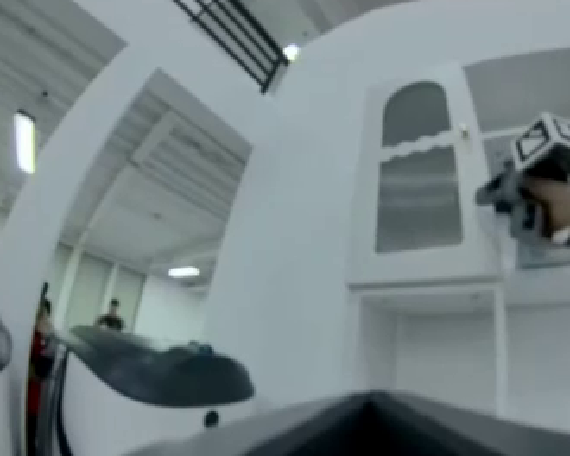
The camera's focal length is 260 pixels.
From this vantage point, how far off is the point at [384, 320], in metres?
approximately 0.543m

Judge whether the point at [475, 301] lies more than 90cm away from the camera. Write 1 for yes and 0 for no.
0

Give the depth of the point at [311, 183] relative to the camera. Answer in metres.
approximately 1.145m

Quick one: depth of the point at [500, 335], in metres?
approximately 0.277m

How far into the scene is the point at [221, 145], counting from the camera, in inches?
approximately 74.2in

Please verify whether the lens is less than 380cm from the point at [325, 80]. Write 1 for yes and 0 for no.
1

